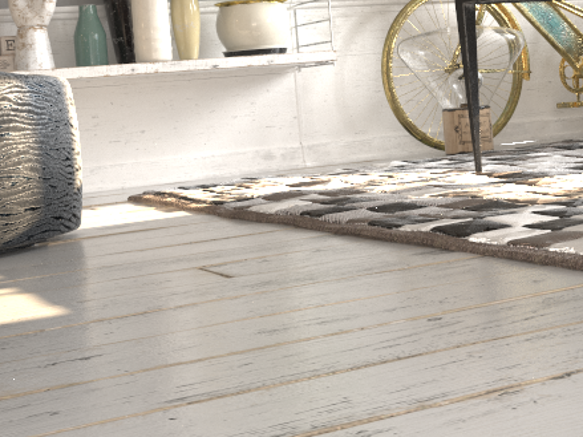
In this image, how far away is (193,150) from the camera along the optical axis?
3.97 metres

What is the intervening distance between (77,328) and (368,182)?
5.35 feet

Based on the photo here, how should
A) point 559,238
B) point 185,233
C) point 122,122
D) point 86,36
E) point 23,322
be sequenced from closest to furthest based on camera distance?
point 23,322, point 559,238, point 185,233, point 86,36, point 122,122

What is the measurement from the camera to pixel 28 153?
2.25 m

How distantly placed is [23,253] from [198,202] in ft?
2.22

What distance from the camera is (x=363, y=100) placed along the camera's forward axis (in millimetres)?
4225

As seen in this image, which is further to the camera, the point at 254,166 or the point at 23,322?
the point at 254,166

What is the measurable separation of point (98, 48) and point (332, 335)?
2.50 metres

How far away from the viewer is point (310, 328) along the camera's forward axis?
4.34 feet

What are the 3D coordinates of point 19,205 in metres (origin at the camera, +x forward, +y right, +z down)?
(2.24, -0.51, -0.03)

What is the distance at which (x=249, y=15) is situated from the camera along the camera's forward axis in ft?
12.2

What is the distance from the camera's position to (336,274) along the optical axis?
168 cm

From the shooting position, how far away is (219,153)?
13.1 feet

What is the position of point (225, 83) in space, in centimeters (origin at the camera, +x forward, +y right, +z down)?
(400, -23, -46)

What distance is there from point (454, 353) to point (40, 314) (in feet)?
2.16

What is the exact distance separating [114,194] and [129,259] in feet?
5.23

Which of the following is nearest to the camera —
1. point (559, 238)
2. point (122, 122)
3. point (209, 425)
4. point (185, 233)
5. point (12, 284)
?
point (209, 425)

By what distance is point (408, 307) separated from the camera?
4.56 ft

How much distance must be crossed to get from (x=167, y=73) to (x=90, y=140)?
330 millimetres

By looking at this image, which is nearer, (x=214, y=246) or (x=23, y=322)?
(x=23, y=322)

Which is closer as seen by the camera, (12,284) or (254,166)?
(12,284)

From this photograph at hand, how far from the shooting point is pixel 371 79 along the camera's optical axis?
423 cm

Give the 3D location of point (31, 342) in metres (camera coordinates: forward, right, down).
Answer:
(1.40, -0.30, 0.14)
